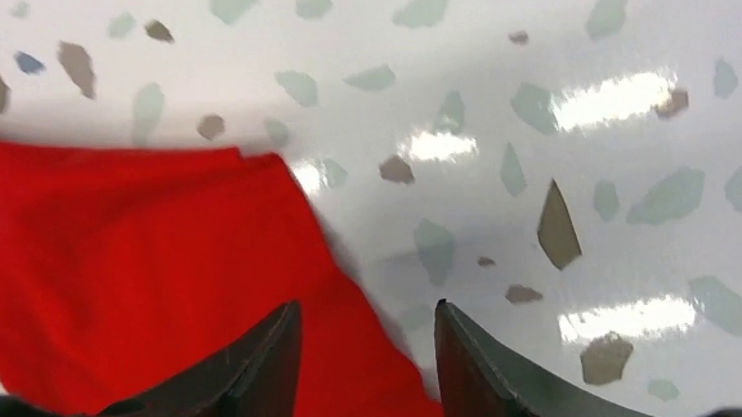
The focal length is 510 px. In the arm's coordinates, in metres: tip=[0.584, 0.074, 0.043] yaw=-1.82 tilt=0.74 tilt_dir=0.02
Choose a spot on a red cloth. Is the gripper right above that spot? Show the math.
Red cloth: at (107, 268)
Spot straight below the gripper: (383, 295)
Gap right in the picture ≈ -0.106 m
Gap up in the picture ≈ 0.006 m
Picture right, in the arm's axes = (cos(yaw), sin(yaw)) = (cos(-1.82), sin(-1.82)) = (-0.247, -0.969)
Picture up, in the arm's axes = (-sin(yaw), cos(yaw)) = (0.969, -0.247)
Move = gap right * picture right + gap up * picture up = -0.106 * (-0.247, -0.969) + 0.006 * (0.969, -0.247) = (0.032, 0.101) m
New position = tip + move = (0.584, 0.074) + (0.032, 0.101) = (0.616, 0.175) m
Distance to move = sqrt(0.032^2 + 0.101^2) = 0.106 m
Lined up (within 0.02 m)? 0.106 >= 0.02, so no
